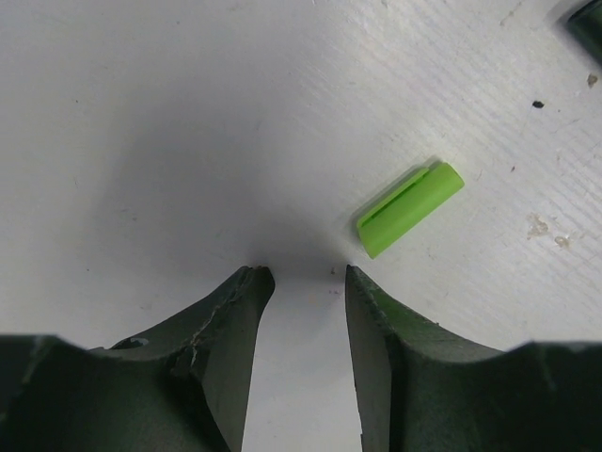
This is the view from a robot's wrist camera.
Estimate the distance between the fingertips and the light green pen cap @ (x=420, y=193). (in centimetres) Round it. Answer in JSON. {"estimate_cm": 6}
